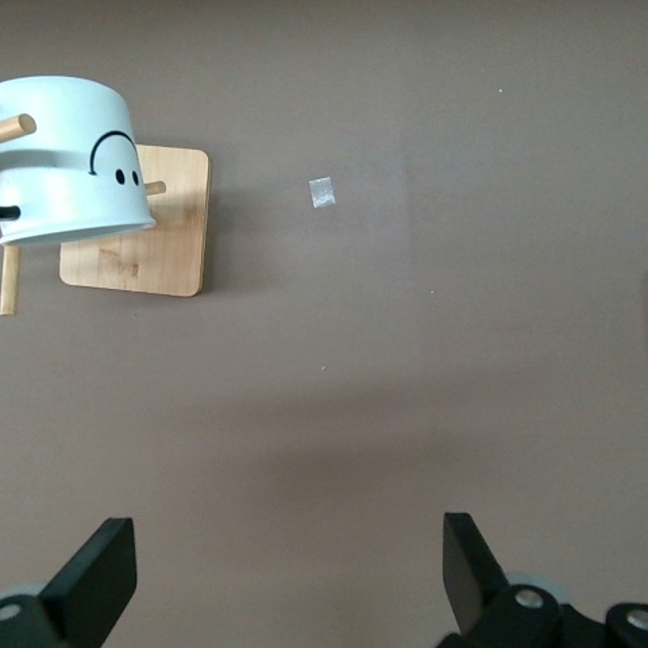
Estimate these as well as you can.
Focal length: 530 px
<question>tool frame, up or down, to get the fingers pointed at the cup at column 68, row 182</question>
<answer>It's up in the gripper's frame.</answer>
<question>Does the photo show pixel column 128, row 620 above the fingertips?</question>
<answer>No.</answer>
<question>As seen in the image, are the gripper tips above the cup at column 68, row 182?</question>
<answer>No.</answer>
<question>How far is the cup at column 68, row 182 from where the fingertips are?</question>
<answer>My estimate: 24.4 cm.</answer>
